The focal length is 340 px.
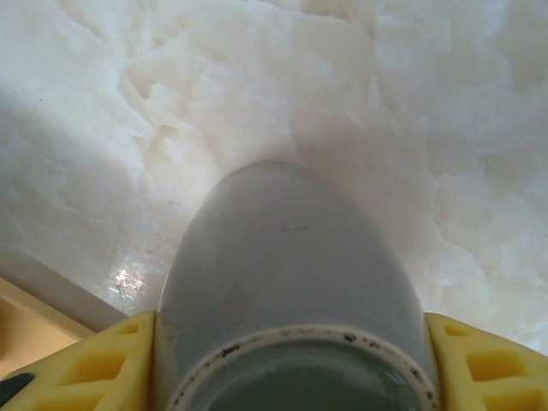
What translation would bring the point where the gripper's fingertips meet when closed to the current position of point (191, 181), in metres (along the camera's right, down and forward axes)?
(-0.038, -0.048, 0.058)

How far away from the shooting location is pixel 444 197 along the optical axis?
157 mm

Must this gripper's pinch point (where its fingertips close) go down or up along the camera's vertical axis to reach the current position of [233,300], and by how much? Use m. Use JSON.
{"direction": "up", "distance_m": 0.018}

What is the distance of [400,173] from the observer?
0.503 ft

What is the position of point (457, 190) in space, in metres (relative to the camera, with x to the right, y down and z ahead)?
(0.086, -0.009, 0.156)

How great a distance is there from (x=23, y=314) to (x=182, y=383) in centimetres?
13.7

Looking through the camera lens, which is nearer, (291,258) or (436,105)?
(291,258)

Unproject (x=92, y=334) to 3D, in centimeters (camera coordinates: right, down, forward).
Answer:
(-8.7, 6.0, 16.0)

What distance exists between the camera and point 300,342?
0.059 metres

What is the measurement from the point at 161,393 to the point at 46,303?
5.08 inches

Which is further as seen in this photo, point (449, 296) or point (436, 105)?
point (449, 296)

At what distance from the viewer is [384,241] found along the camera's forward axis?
16.1 cm

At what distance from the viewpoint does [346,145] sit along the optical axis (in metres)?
0.149

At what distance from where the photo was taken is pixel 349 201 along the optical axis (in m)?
0.155

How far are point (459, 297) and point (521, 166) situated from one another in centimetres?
7.0

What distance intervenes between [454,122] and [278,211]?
0.359ft

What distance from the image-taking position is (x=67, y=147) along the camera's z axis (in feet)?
0.477

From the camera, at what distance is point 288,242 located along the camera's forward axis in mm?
73

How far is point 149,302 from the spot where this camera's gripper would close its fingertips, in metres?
0.095

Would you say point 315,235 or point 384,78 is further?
point 384,78

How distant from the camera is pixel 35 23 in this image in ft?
0.437

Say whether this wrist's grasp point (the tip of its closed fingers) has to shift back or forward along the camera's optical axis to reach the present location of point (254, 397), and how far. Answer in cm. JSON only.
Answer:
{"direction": "back", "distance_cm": 2.9}

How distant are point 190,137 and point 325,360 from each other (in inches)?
4.43

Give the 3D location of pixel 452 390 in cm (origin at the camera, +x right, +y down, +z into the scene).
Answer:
(3.7, 3.8, 7.0)

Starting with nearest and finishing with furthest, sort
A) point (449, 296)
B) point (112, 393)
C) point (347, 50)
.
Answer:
point (112, 393)
point (347, 50)
point (449, 296)

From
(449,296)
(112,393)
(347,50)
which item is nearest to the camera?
(112,393)

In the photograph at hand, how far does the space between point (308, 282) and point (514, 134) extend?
0.142 m
